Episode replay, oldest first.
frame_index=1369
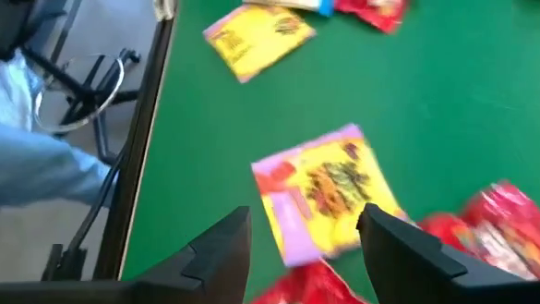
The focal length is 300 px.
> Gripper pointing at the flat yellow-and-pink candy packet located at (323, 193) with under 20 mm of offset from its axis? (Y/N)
N
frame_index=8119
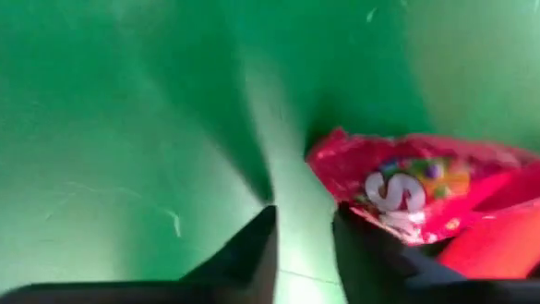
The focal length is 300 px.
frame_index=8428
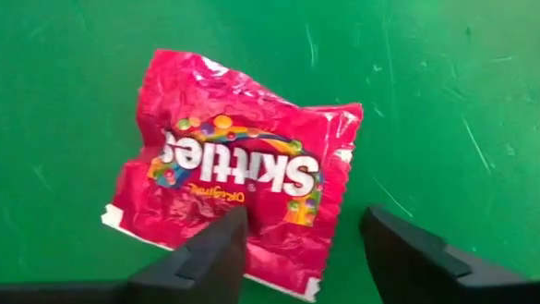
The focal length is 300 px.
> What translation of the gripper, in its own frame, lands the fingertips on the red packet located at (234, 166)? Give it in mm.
27 mm to the left, 18 mm up, 3 mm forward
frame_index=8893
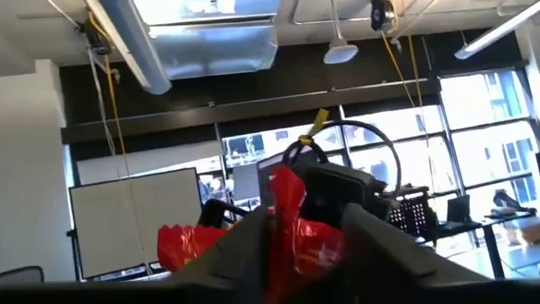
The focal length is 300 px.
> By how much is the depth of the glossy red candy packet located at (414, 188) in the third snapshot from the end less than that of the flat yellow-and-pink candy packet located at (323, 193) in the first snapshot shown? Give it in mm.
114 mm
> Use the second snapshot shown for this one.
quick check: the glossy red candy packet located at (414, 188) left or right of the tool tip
right
